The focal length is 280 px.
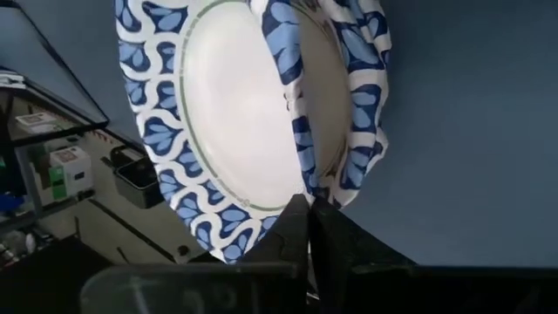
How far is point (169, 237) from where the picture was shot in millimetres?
1927

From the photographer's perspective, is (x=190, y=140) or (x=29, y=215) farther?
(x=29, y=215)

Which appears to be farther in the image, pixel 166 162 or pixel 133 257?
pixel 133 257

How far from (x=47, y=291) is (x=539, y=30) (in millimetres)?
3307

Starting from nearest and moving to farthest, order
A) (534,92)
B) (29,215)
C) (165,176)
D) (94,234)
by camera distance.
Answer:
(534,92) < (165,176) < (29,215) < (94,234)

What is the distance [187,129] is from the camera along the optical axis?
19.1 centimetres

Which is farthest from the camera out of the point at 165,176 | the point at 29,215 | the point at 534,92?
the point at 29,215

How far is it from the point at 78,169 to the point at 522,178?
105.92 inches

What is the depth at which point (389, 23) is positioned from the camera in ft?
0.525

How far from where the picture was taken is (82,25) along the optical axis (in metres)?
0.311

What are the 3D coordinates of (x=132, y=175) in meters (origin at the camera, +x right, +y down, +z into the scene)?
(-0.151, 0.017, 0.281)

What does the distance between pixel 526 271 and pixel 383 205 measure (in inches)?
6.70

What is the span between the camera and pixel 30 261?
8.682ft

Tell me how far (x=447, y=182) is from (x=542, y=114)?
0.187ft

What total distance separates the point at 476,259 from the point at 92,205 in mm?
2823

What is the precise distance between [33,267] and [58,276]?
1.023ft

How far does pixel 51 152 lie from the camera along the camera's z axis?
2.148 metres

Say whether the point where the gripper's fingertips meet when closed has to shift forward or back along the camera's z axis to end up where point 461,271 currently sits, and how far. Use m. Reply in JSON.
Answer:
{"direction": "back", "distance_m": 0.075}

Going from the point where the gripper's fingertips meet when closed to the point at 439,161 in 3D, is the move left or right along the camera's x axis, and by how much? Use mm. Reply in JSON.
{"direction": "right", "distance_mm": 85}

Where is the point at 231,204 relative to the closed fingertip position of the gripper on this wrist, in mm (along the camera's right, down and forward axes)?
(-44, 11, 75)

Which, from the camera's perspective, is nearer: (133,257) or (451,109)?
(451,109)

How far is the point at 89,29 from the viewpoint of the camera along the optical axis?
1.005 ft

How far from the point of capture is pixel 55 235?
2939 mm

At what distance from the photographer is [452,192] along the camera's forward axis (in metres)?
0.173

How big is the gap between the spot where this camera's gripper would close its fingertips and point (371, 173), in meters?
0.100

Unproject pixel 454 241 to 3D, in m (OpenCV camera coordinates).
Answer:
(0.112, 0.053, 0.182)

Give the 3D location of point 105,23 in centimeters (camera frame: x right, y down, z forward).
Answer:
(-18.3, -14.1, 29.0)
